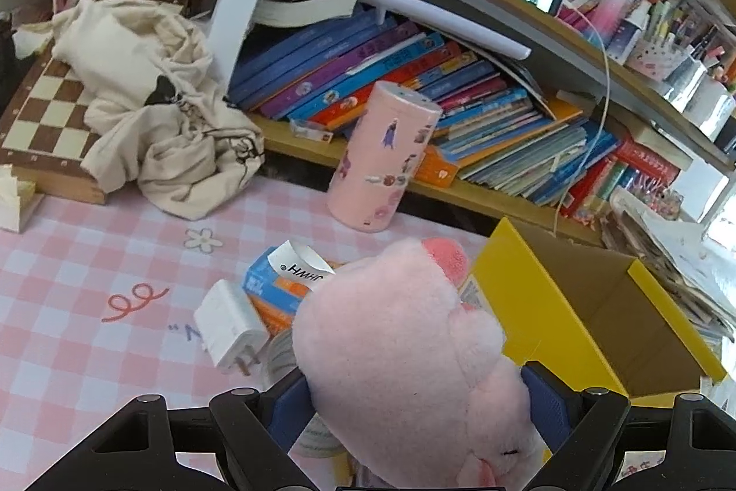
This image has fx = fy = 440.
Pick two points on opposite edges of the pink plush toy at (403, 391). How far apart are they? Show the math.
Physical size ≈ 6.0 cm
Endpoints: (325, 424), (503, 349)
Size in the image = √((503 − 325)² + (424 − 349)²) = 193 px
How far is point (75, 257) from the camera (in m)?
0.279
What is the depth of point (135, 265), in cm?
31.0
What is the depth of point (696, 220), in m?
0.849
